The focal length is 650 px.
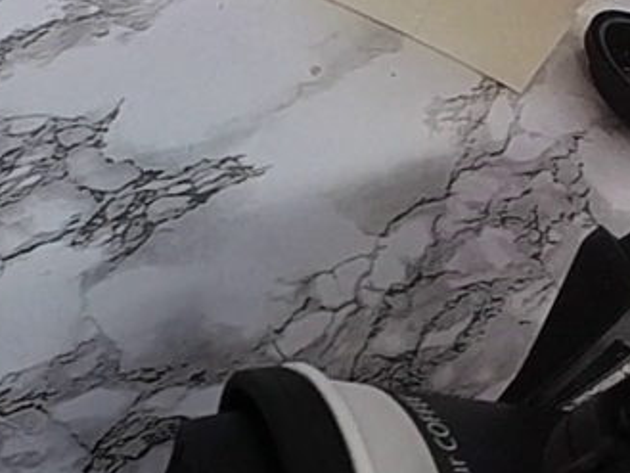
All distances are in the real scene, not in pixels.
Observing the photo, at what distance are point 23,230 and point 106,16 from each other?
0.102 metres

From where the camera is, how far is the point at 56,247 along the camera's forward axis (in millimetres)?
191

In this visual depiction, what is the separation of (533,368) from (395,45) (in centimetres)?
16.7

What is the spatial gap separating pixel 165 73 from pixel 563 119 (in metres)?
0.175

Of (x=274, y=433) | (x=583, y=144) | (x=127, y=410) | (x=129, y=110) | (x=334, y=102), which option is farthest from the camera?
(x=583, y=144)

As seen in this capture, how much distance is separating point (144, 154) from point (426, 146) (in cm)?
10.6

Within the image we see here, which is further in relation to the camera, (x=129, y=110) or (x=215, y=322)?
(x=129, y=110)

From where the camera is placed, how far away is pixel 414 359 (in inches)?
7.94

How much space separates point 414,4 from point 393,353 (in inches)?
5.96

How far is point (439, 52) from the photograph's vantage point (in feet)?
0.917

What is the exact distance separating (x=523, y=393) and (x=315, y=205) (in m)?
0.096

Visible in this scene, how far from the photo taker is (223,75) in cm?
24.1

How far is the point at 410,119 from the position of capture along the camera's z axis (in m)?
0.253

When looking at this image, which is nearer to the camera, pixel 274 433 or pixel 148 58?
pixel 274 433

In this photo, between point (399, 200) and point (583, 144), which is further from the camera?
point (583, 144)

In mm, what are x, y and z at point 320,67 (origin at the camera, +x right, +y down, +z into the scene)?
(2, -68, 255)

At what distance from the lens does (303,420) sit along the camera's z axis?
3.89 inches

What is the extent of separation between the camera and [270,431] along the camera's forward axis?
9.9 centimetres

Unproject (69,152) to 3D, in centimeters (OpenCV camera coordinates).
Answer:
(-8.3, -3.0, 20.9)

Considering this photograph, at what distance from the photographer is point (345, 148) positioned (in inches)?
9.34

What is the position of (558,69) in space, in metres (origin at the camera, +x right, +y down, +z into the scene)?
(0.119, -0.085, 0.300)

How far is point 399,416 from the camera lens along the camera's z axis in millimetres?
104

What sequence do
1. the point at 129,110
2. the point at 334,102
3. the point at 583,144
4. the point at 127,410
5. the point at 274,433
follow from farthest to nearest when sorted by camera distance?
the point at 583,144, the point at 334,102, the point at 129,110, the point at 127,410, the point at 274,433
